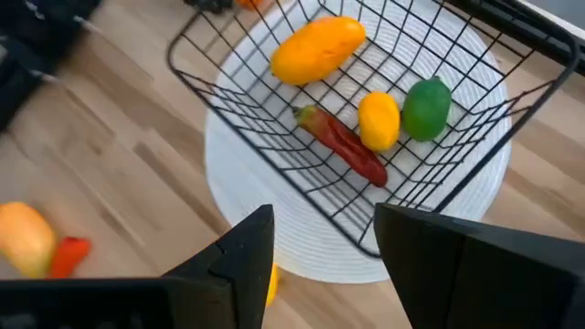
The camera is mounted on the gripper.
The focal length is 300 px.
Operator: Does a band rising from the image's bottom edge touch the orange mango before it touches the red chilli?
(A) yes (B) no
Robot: B
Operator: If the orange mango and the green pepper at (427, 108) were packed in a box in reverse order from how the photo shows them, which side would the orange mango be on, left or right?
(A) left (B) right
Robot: B
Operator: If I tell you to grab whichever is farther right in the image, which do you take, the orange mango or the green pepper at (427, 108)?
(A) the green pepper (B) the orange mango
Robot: A
